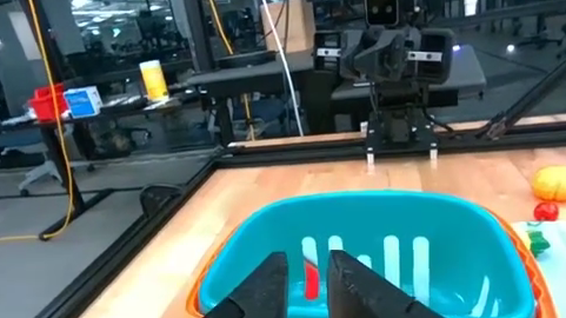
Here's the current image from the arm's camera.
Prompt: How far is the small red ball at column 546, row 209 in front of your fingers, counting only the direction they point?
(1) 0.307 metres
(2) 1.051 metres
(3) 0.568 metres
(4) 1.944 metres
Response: 1

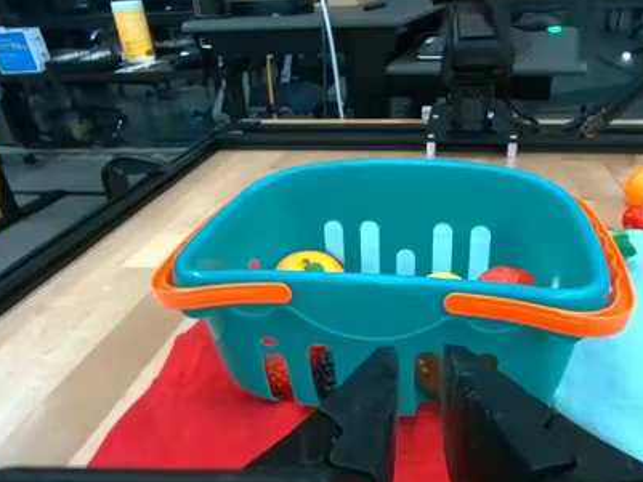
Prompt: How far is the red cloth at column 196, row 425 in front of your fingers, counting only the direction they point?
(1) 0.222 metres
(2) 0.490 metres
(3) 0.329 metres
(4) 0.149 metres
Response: 4

